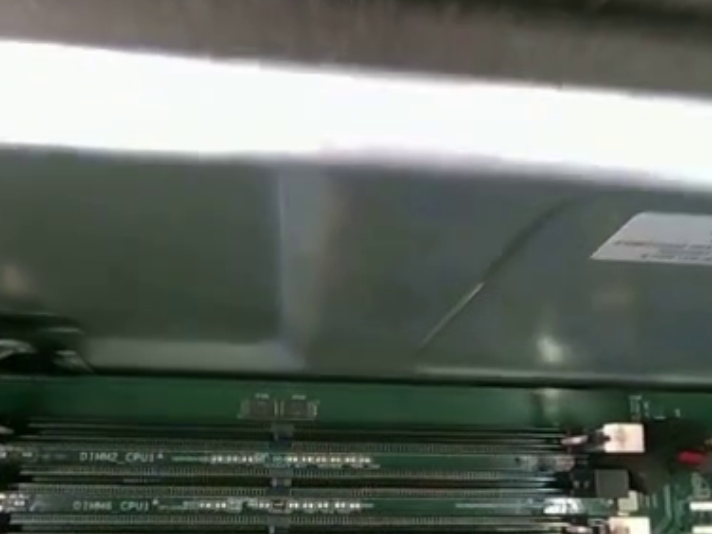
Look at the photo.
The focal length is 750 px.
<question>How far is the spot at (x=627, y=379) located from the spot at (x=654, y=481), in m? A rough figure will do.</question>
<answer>0.03 m</answer>
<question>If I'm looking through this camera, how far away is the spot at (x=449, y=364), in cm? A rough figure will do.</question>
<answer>17 cm</answer>
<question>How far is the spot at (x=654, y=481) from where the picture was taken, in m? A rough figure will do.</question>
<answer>0.16 m</answer>
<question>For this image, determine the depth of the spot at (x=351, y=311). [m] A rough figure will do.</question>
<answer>0.13 m</answer>
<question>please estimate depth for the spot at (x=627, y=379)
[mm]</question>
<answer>182 mm</answer>
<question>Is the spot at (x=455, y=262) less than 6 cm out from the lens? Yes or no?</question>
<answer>no</answer>
